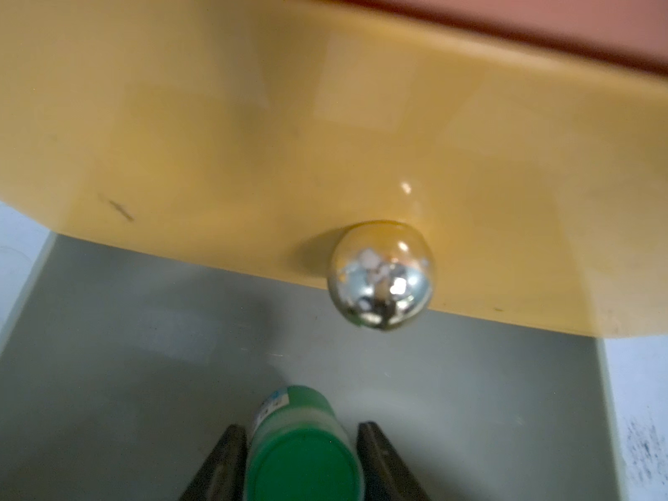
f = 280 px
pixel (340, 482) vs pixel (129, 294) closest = Pixel (340, 482).
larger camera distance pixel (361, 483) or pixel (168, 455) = Pixel (168, 455).
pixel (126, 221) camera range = 2.7 inches.
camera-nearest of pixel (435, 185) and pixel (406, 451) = Pixel (435, 185).
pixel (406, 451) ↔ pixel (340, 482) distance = 5.0 inches.
